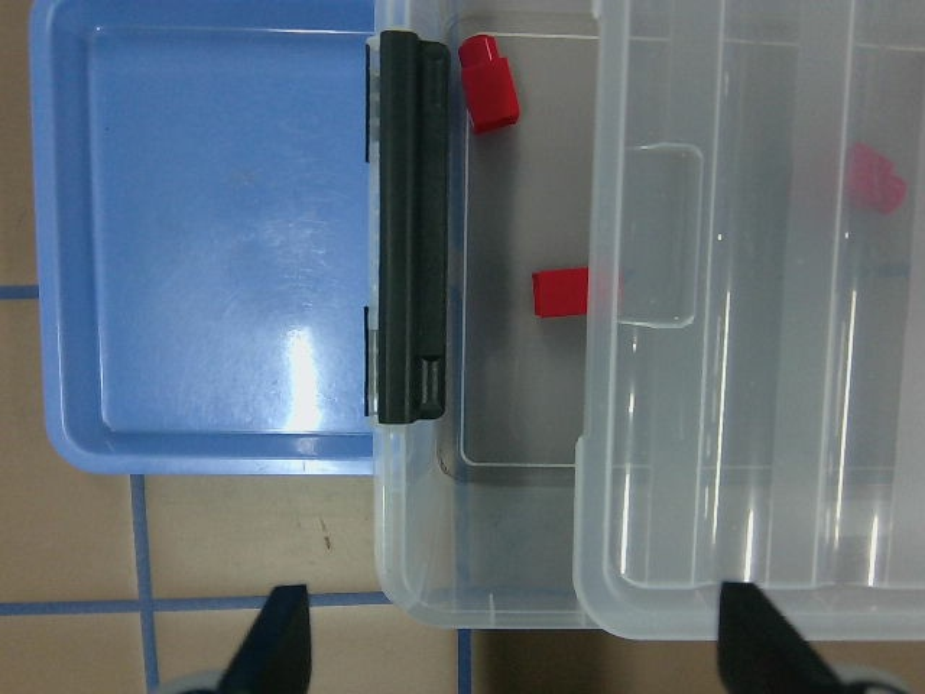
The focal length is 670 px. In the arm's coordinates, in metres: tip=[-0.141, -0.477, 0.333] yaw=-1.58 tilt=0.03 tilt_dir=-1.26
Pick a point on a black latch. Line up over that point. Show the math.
Black latch: at (406, 233)
Spot straight below the gripper: (472, 384)
Error right in the picture ≈ -0.035 m
Error up in the picture ≈ 0.097 m
Picture right, in the arm's axes = (cos(yaw), sin(yaw)) = (cos(-1.58), sin(-1.58)) = (-0.009, -1.000)
Picture up, in the arm's axes = (-sin(yaw), cos(yaw)) = (1.000, -0.009)
Move = error right × picture right + error up × picture up = -0.035 × (-0.009, -1.000) + 0.097 × (1.000, -0.009) = (0.097, 0.034) m
Goal = tip + move = (-0.141, -0.477) + (0.097, 0.034) = (-0.044, -0.443) m
Distance to move = √(0.097² + 0.034²) = 0.103 m
Lined up before moving (within 0.02 m)? 0.103 ≥ 0.02, so no
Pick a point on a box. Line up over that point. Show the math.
Box: at (418, 570)
Spot straight below the gripper: (472, 384)
Error right in the picture ≈ -0.033 m
Error up in the picture ≈ -0.070 m
Picture right, in the arm's axes = (cos(yaw), sin(yaw)) = (cos(-1.58), sin(-1.58)) = (-0.009, -1.000)
Picture up, in the arm's axes = (-sin(yaw), cos(yaw)) = (1.000, -0.009)
Move = error right × picture right + error up × picture up = -0.033 × (-0.009, -1.000) + (-0.070) × (1.000, -0.009) = (-0.070, 0.034) m
Goal = tip + move = (-0.141, -0.477) + (-0.070, 0.034) = (-0.211, -0.443) m
Distance to move = √((-0.070)² + 0.034²) = 0.078 m
Lined up before moving (within 0.02 m)? 0.078 ≥ 0.02, so no
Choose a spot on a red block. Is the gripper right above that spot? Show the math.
Red block: at (492, 83)
Spot straight below the gripper: (472, 384)
Error right in the picture ≈ 0.013 m
Error up in the picture ≈ 0.204 m
Picture right, in the arm's axes = (cos(yaw), sin(yaw)) = (cos(-1.58), sin(-1.58)) = (-0.009, -1.000)
Picture up, in the arm's axes = (-sin(yaw), cos(yaw)) = (1.000, -0.009)
Move = error right × picture right + error up × picture up = 0.013 × (-0.009, -1.000) + 0.204 × (1.000, -0.009) = (0.204, -0.015) m
Goal = tip + move = (-0.141, -0.477) + (0.204, -0.015) = (0.063, -0.492) m
Distance to move = √(0.204² + (-0.015)²) = 0.205 m
Lined up (within 0.02 m)? 0.205 ≥ 0.02, so no
